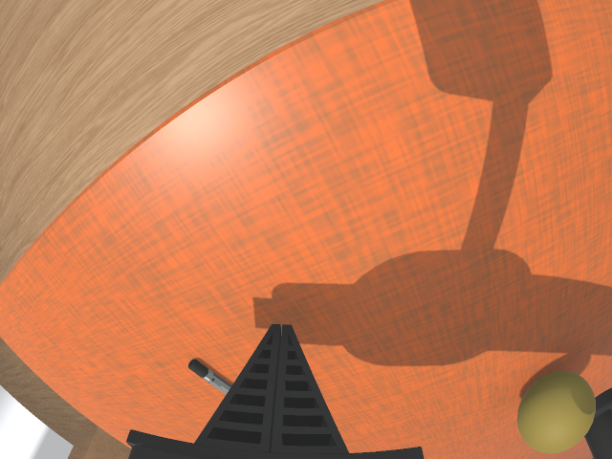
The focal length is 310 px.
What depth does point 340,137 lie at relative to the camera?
108 millimetres

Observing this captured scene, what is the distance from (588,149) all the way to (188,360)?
0.250 metres

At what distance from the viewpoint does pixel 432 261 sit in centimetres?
13.1

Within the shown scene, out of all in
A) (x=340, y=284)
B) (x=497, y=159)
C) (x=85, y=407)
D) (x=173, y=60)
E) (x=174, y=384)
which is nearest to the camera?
(x=497, y=159)

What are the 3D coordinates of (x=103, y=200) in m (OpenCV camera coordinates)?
(-0.095, -0.014, 0.124)

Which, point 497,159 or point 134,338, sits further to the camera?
point 134,338

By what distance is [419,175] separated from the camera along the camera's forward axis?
113 mm

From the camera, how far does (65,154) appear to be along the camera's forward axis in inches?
32.64

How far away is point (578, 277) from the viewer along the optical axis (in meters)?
0.134

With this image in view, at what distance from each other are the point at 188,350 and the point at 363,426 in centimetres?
14.5

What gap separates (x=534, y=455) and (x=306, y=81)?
0.562 m

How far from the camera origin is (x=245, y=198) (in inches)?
4.78

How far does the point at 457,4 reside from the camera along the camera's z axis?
0.266ft

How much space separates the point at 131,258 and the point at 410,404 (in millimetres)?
203

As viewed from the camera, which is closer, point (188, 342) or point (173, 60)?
point (188, 342)

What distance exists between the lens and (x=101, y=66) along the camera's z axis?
697 millimetres

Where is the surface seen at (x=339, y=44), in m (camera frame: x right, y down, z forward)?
(0.012, -0.063, 0.093)
